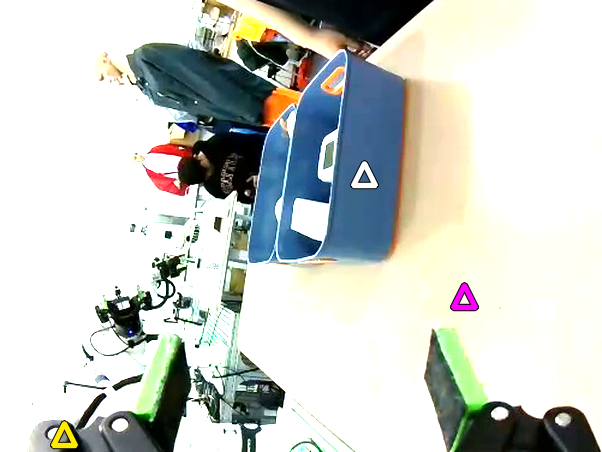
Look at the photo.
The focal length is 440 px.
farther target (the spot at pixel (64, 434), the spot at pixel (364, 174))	the spot at pixel (364, 174)
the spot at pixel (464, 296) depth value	0.393 m
